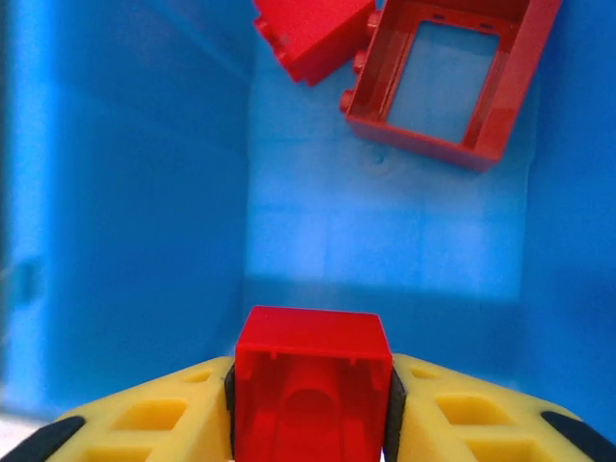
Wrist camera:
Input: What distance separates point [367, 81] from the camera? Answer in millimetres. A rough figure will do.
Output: 151 mm
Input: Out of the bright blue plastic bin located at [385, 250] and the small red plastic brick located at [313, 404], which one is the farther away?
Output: the bright blue plastic bin
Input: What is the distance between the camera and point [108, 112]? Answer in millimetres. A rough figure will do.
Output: 104 mm
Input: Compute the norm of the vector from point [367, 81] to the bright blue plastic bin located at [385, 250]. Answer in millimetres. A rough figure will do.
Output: 73 mm
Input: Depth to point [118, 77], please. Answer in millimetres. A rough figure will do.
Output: 107 mm
